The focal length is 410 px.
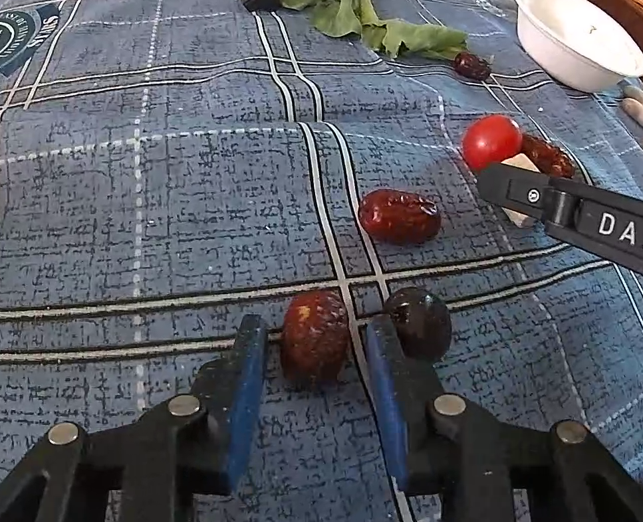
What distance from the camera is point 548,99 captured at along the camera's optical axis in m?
0.259

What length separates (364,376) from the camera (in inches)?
5.08

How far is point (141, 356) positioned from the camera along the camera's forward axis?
117 millimetres

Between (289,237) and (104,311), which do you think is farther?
(289,237)

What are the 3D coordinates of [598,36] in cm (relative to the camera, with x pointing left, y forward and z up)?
(-29.1, 30.4, 22.4)

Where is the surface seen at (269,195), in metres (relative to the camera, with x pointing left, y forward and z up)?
(0.020, 0.159, 0.026)

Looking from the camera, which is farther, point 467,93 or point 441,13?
point 441,13

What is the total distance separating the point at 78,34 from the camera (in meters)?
0.206

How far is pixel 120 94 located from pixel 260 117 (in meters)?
0.079

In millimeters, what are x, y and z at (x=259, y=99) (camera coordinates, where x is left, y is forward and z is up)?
(30, 185, 77)

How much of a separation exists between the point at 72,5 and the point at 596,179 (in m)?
0.395

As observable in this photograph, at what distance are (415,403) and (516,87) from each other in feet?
0.901

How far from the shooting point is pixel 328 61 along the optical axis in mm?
229

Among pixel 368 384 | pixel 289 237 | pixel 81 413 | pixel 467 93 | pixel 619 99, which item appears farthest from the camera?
pixel 619 99

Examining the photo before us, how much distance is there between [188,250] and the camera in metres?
0.142

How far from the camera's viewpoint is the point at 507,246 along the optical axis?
0.174 metres

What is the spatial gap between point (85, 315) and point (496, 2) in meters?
0.485

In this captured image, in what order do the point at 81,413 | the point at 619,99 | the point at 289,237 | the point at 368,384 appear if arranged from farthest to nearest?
the point at 619,99 → the point at 289,237 → the point at 368,384 → the point at 81,413

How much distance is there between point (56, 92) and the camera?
0.175 meters

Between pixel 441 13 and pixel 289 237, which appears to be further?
pixel 441 13

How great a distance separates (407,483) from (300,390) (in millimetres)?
61

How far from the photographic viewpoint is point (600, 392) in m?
0.139
